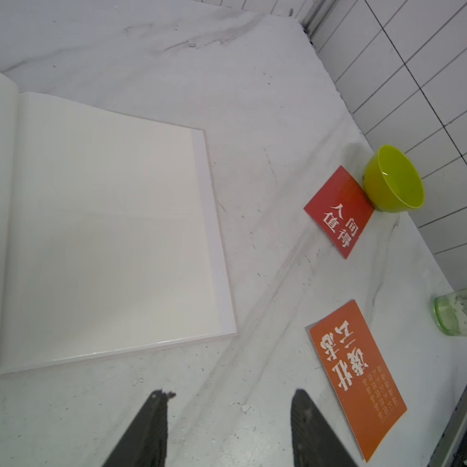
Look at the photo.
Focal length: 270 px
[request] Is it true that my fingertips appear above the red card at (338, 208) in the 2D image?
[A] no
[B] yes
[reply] A
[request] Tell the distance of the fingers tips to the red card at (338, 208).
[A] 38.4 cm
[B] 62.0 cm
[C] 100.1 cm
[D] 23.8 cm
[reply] A
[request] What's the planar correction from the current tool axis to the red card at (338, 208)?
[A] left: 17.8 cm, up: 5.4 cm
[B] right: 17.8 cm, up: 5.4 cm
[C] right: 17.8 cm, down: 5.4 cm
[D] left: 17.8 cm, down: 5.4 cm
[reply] C
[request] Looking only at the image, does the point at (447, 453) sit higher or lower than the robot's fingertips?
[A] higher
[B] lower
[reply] B
